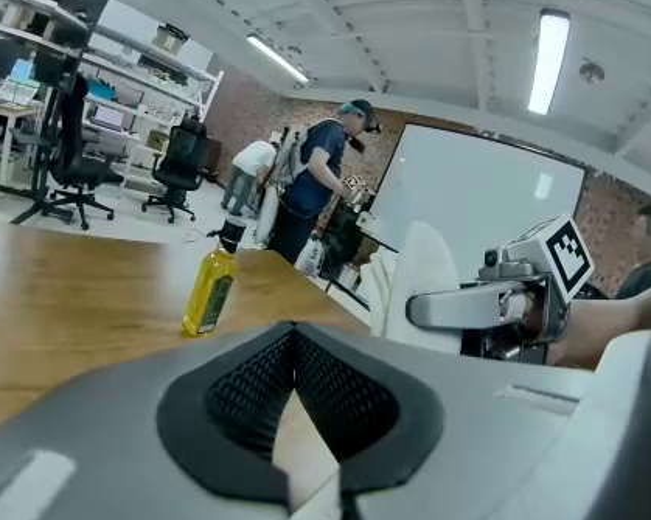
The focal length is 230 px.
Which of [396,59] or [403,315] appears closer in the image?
[403,315]

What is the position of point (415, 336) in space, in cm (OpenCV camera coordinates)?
(7.6, 6.6, 19.9)

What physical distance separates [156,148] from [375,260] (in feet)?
11.580

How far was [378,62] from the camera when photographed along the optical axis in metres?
2.458

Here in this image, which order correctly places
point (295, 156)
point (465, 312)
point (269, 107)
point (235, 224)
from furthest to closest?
point (269, 107)
point (295, 156)
point (235, 224)
point (465, 312)

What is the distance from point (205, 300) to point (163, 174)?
2511mm

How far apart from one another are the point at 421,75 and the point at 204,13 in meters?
3.105

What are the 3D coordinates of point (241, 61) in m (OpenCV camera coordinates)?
(-1.411, -3.456, 3.000)

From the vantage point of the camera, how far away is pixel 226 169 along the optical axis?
4819 millimetres

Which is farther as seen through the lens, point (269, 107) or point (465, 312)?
point (269, 107)

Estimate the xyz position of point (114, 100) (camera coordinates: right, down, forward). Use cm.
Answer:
(-252.5, -181.7, 169.7)

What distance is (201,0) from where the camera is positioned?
5.279 feet

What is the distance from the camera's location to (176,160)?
227.0cm

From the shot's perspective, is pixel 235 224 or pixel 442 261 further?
pixel 235 224

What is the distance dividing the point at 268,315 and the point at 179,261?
9.82 inches

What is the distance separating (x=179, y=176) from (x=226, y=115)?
151.28 inches

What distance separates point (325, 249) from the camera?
3.039 meters

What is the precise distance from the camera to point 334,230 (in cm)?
305.8

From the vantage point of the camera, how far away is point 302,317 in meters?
0.568

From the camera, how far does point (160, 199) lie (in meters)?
2.307

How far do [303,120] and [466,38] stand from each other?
3.000 meters

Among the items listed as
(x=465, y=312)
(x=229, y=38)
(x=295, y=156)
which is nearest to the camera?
(x=465, y=312)

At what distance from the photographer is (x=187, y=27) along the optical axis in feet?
6.656
